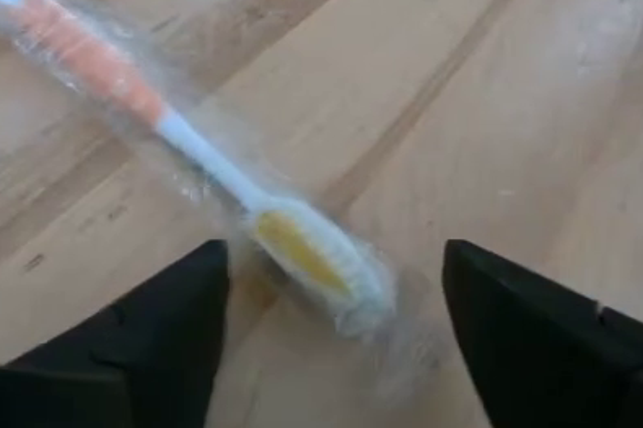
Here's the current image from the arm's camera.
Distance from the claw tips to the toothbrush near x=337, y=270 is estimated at 1.2 cm.
